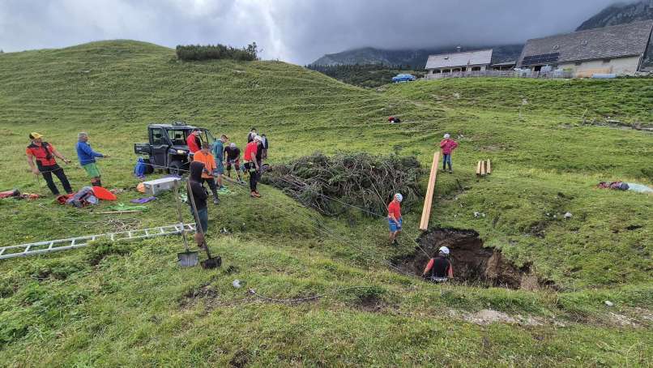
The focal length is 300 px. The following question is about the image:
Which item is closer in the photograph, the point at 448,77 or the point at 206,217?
the point at 206,217

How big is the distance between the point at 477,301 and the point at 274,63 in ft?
131

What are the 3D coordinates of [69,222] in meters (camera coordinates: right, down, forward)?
(-6.39, 0.96, 7.43)

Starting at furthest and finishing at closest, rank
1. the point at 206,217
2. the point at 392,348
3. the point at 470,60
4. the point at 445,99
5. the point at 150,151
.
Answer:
the point at 470,60
the point at 445,99
the point at 150,151
the point at 206,217
the point at 392,348

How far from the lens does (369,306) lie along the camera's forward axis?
16.6 feet

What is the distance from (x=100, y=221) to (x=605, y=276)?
1243 cm

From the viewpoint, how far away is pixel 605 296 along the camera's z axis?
582 centimetres

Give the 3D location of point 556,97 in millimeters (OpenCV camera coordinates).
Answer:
(20912, -7828, 27141)

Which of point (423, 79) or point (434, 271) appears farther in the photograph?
point (423, 79)

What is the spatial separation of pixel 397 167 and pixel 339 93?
20.4 metres

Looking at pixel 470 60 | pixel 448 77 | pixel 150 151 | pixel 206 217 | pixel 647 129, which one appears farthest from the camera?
pixel 470 60

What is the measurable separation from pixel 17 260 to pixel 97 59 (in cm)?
4293

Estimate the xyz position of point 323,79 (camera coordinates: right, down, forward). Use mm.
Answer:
(-333, -12213, 35094)

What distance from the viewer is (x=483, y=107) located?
90.3 ft

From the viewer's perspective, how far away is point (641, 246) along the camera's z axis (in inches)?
294

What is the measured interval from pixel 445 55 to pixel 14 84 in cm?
6038

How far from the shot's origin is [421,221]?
1038 centimetres

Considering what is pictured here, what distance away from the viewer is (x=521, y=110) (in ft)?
84.6

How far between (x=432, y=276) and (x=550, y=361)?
3.21 metres

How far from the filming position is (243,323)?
4.36 metres

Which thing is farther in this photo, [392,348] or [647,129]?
[647,129]

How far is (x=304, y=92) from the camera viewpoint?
31.5 metres

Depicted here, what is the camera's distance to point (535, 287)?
24.4 feet
